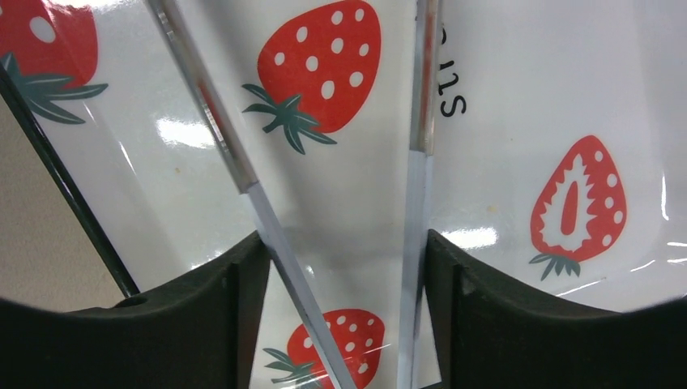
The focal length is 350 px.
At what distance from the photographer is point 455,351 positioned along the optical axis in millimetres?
101

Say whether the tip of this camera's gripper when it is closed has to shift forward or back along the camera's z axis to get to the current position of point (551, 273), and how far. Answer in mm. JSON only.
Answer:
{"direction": "forward", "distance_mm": 22}

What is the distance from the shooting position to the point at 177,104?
0.145 metres

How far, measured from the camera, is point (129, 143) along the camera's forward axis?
5.84 inches

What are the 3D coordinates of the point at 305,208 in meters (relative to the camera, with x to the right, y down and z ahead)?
(-0.020, 0.004, 0.159)

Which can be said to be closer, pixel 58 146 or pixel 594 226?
pixel 58 146

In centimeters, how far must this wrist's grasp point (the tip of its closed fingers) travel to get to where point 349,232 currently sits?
1.4

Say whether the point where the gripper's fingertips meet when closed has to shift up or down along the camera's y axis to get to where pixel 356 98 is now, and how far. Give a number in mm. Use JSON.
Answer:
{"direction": "up", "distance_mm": 58}

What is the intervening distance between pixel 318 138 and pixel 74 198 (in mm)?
103

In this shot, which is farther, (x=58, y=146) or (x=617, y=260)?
(x=617, y=260)

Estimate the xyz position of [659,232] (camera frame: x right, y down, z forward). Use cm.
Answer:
(15.0, 1.6, 16.7)

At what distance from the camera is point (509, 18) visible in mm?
141

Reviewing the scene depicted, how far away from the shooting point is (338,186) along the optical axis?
15.7 centimetres

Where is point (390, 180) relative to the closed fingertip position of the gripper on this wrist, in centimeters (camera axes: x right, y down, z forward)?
(1.9, -2.4, 0.8)

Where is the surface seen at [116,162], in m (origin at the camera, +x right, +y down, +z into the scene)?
(-0.101, -0.016, 0.149)

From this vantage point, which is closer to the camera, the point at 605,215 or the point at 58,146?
the point at 58,146

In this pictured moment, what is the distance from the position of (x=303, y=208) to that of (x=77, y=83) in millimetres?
105

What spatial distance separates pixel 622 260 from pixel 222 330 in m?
0.186

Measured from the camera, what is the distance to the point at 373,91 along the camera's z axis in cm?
14.7

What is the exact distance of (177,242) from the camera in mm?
161

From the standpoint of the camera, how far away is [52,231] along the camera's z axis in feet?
0.528

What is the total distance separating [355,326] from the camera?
17.6cm

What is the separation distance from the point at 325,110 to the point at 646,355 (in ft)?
0.425

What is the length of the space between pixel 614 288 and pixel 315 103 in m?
0.172

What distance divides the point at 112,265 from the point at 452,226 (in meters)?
0.152
